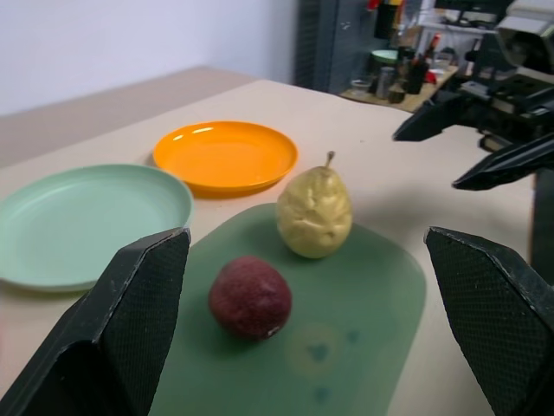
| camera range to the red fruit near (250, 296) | 0.221 metres |
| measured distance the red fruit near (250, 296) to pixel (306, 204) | 0.098 metres |
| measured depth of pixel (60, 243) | 0.319 metres |
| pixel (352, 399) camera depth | 0.218 metres |
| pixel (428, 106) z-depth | 0.291 metres |
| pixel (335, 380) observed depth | 0.227 metres |
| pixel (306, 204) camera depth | 0.287 metres |
